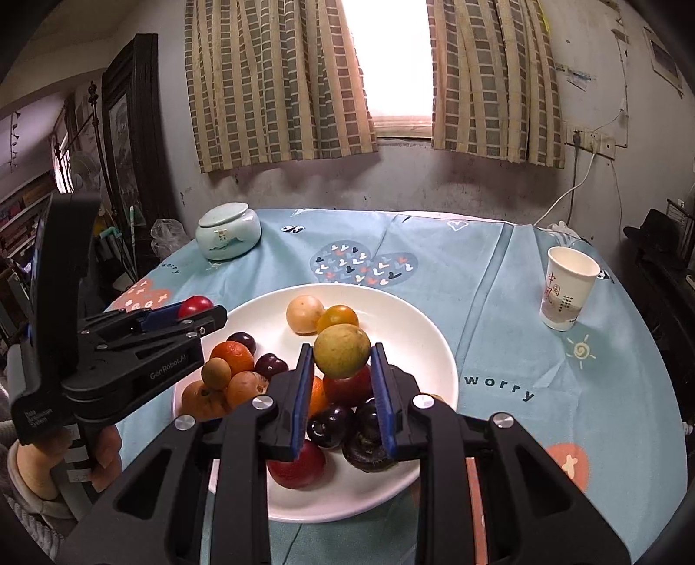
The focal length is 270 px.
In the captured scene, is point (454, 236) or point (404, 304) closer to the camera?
point (404, 304)

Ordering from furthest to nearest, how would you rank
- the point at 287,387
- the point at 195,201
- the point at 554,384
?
the point at 195,201 > the point at 554,384 > the point at 287,387

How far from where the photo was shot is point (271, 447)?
6.0cm

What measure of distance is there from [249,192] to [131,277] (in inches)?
50.47

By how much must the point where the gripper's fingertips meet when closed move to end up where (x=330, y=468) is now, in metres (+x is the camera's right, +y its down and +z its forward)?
(-0.012, 0.101, 0.036)

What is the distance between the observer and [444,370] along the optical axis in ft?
0.671

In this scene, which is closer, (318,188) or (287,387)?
(287,387)

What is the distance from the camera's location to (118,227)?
1.358 meters

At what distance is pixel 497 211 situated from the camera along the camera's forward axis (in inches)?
34.40

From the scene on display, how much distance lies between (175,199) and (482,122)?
5.418 feet

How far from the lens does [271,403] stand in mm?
73

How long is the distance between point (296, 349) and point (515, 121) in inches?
31.58

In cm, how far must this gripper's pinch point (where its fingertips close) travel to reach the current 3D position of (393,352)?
13.8

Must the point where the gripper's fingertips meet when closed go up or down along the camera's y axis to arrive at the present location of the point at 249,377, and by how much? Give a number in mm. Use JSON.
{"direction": "down", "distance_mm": 41}

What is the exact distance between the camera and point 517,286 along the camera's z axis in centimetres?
31.9

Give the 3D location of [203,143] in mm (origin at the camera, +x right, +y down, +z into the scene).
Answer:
(-678, -676, 1033)

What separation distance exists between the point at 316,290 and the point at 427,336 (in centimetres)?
14.2

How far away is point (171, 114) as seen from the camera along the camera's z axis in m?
1.047

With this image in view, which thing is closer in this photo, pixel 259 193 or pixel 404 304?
pixel 404 304

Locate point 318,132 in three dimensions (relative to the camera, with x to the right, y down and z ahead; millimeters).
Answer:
(-91, -533, 832)

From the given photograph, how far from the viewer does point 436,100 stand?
0.643m

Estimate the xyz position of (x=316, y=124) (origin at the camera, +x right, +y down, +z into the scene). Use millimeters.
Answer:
(-99, -554, 813)

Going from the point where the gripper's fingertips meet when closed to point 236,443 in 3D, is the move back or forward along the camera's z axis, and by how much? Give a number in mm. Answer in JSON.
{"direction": "back", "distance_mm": 74}

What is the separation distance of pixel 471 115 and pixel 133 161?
1.664 metres

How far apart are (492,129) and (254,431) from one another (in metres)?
0.867

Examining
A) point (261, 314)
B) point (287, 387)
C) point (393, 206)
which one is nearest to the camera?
point (287, 387)

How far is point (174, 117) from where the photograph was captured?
1.053 metres
